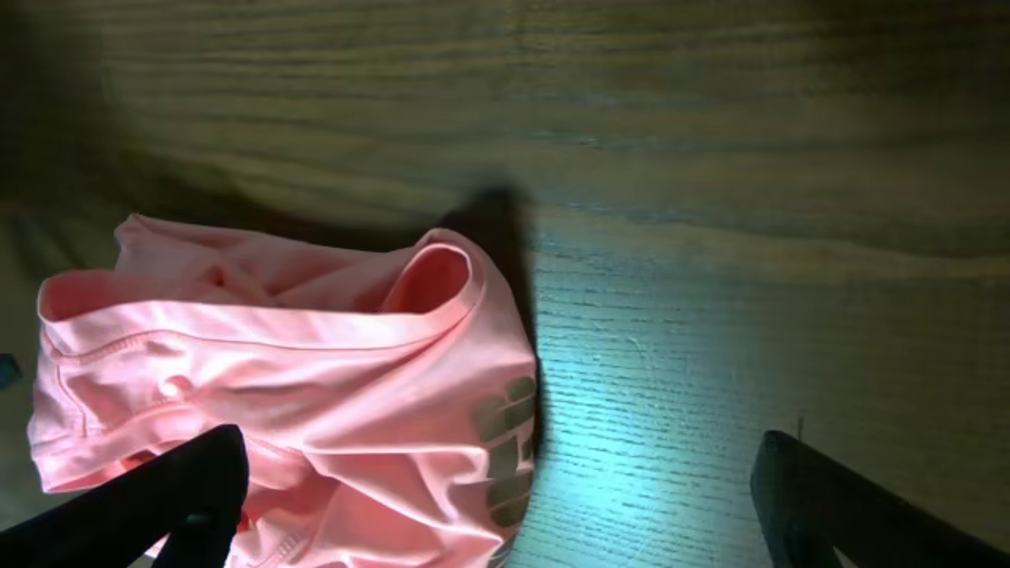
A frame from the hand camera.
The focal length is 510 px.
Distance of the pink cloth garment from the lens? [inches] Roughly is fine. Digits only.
8
